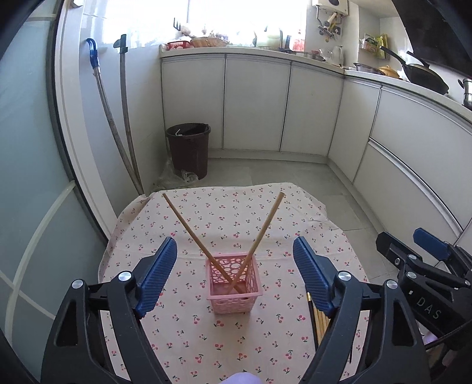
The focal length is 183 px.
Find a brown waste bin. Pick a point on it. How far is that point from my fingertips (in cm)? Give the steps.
Where the fingertips would meet: at (236, 240), depth ≈ 13.1 cm
Brown waste bin: at (189, 148), depth ≈ 91.8 cm
Ahead = object depth − fingertip depth = 91.8 − 13.1 = 78.7 cm
Right of the fingertips ≈ -24.6 cm
Down from the fingertips ≈ -27.0 cm
Distance = √(ahead² + right² + down²) = √(78.7² + (-24.6)² + (-27.0)²) = 86.8 cm
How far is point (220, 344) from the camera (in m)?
0.228
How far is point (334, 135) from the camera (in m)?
1.158
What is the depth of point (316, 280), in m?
0.078
